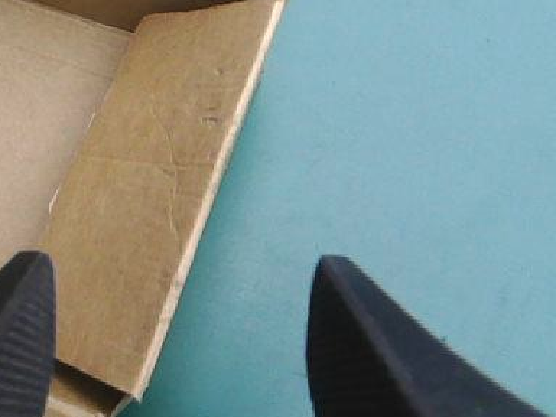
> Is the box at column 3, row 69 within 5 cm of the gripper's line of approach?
No.
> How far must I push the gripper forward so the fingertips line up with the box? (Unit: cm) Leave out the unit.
29.5
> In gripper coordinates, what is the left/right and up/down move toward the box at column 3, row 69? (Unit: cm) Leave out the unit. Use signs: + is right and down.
[-10.1, 4.8]
